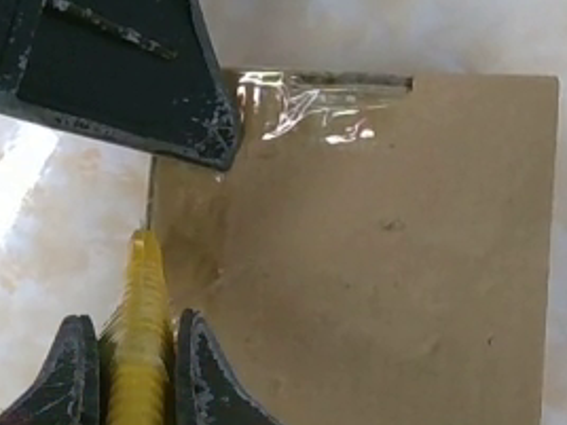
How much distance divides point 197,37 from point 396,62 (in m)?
0.10

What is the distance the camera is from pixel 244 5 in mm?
287

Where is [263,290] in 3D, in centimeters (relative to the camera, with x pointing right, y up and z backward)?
(-0.6, -2.0, -21.6)

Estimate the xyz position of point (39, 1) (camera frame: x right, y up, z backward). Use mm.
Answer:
(-46, 40, -153)

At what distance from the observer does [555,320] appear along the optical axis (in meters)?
0.27

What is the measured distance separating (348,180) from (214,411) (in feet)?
0.41

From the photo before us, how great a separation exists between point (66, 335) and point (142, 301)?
17 millimetres

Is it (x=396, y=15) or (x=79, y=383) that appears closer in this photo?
(x=79, y=383)

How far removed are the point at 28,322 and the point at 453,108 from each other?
16.0cm

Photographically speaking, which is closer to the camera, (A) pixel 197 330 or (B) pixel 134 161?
(A) pixel 197 330

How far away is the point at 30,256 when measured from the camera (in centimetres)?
28.4

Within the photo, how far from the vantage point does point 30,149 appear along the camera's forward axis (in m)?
0.29

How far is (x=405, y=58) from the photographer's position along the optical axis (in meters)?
0.28

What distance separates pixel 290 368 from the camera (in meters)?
0.21

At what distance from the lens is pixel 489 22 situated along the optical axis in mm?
279

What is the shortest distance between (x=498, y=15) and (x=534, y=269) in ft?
0.34

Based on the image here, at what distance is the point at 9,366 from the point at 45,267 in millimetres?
37

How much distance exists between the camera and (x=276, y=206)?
21.8 centimetres

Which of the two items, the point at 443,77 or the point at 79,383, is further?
the point at 443,77

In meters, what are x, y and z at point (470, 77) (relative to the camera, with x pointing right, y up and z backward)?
(0.046, 0.034, -0.217)

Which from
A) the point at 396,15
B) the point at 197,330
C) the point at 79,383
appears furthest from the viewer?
the point at 396,15

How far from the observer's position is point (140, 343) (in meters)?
0.13

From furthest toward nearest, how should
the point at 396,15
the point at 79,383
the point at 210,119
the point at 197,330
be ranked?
the point at 396,15, the point at 210,119, the point at 197,330, the point at 79,383
